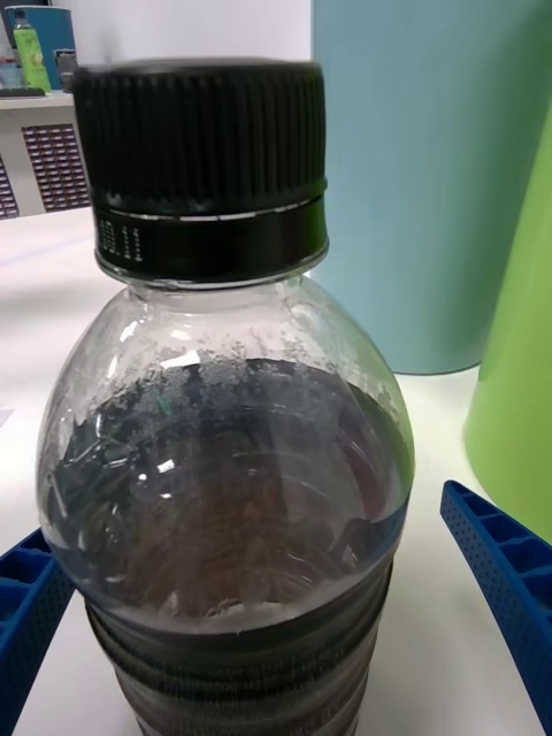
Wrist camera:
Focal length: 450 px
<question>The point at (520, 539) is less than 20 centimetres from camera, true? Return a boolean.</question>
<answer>true</answer>
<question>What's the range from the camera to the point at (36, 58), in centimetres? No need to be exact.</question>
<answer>138 centimetres</answer>
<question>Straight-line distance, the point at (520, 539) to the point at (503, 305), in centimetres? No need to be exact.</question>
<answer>13 centimetres</answer>
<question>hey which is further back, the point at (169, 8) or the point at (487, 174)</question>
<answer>the point at (169, 8)</answer>
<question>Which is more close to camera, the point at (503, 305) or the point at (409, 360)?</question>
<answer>the point at (503, 305)</answer>
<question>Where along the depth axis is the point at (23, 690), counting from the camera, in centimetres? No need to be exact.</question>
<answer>9 centimetres</answer>
